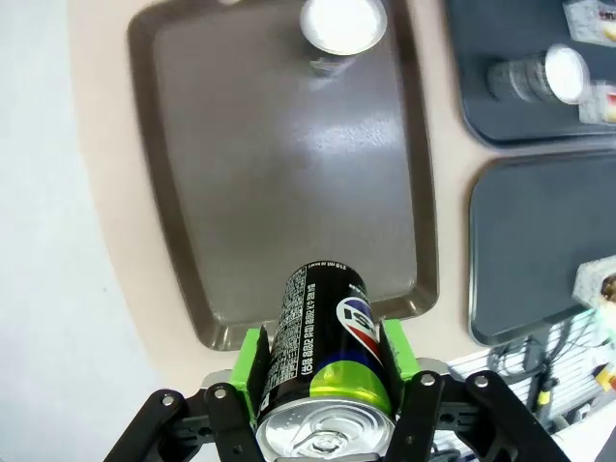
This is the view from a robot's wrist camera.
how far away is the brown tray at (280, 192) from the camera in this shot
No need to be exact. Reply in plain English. Around 36 centimetres.
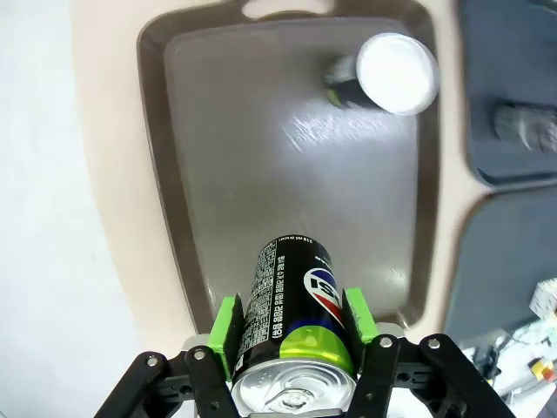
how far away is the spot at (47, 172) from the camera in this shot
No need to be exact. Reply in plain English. Around 30 centimetres.
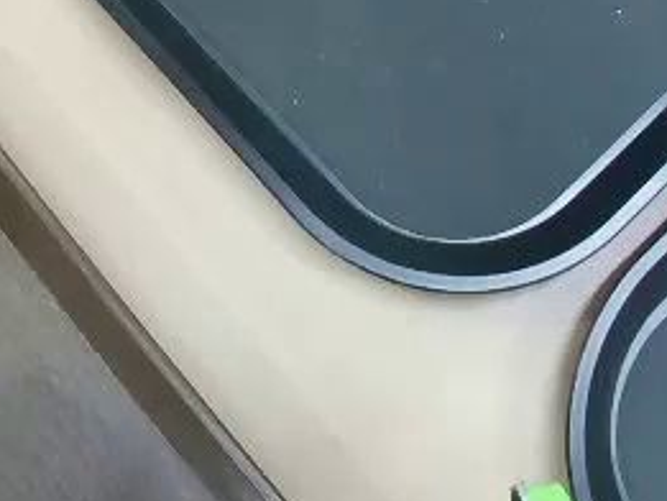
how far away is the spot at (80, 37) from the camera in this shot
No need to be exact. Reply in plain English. Around 26 centimetres.
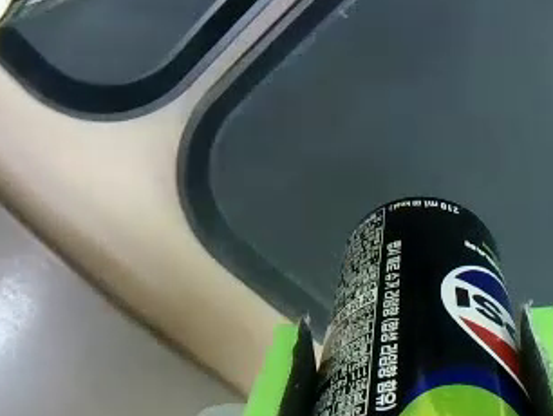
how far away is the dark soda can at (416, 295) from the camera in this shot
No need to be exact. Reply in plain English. Around 13 centimetres.
